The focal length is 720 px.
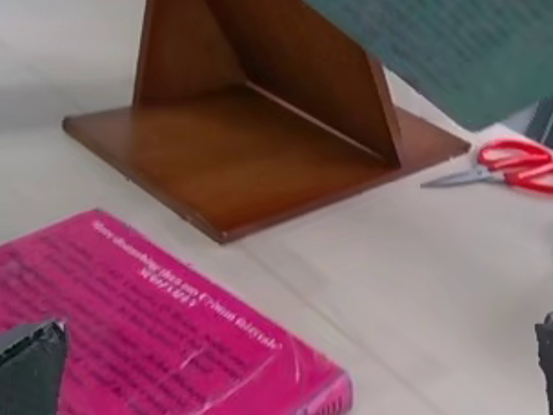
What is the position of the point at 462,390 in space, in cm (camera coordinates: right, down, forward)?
(9.2, 9.0, 35.1)

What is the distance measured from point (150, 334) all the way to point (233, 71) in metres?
0.34

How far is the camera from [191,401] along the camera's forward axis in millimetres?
268

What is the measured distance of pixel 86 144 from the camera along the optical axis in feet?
1.57

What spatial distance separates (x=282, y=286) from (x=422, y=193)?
190mm

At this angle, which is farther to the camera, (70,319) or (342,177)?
(342,177)

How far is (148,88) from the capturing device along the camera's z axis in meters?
0.53

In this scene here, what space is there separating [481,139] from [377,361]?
35.0cm

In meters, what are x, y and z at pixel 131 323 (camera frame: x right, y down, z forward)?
(-0.061, 0.049, 0.297)

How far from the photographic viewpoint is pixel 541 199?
59.4 cm

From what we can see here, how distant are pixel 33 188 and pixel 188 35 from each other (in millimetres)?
181

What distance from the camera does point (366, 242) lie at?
1.504 feet

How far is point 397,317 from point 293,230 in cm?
9.1

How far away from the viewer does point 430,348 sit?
1.235 ft

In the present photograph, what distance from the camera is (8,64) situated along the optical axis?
57.2 cm

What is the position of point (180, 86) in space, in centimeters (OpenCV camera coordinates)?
(-7.3, -9.2, 55.1)

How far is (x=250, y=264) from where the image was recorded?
1.331ft

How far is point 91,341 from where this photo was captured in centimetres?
28.2

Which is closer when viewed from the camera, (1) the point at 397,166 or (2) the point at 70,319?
(2) the point at 70,319

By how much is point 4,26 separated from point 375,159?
35.4cm
